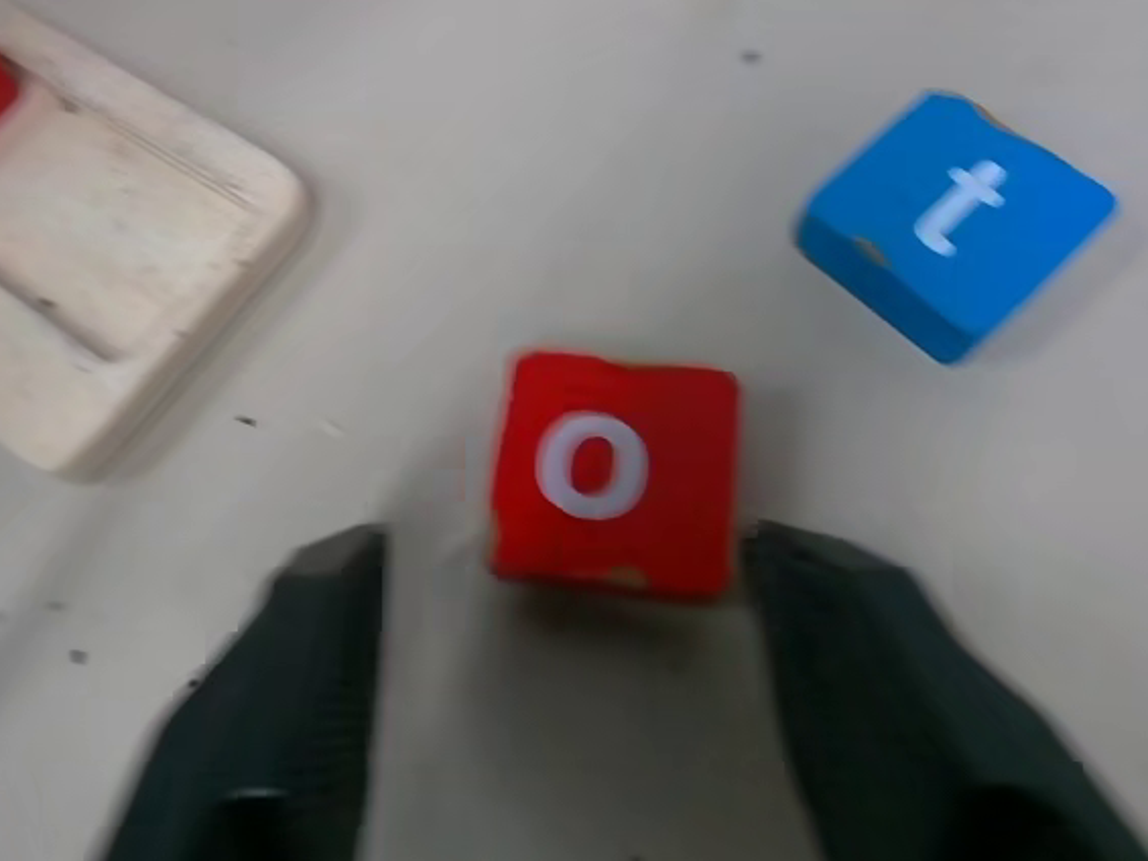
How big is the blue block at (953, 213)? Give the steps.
Physical span ≈ 3.2 cm
Edge pixels: (866, 301), (1027, 140)
Span in pixels = √((1027 − 866)² + (301 − 140)²) = 228 px
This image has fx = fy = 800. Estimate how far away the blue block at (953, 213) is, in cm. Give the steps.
Depth = focal length × physical span ÷ span in pixels = 800 × 3.2 ÷ 228 = 11.2 cm
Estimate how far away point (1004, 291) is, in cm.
11.2
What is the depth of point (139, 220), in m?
0.143
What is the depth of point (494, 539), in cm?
11.2
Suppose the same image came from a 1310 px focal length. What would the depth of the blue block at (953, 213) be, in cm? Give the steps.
Depth = focal length × physical span ÷ span in pixels = 1310 × 3.2 ÷ 228 = 18.4 cm
